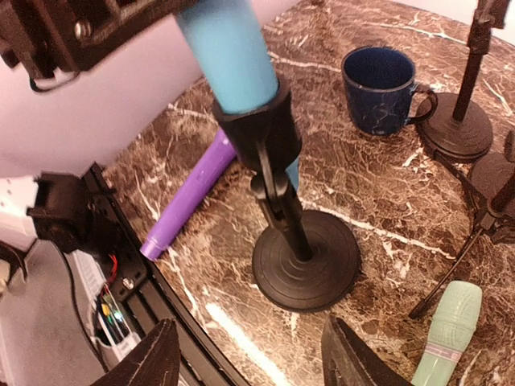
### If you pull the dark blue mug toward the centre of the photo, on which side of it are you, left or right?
Left

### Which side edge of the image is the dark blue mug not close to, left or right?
Left

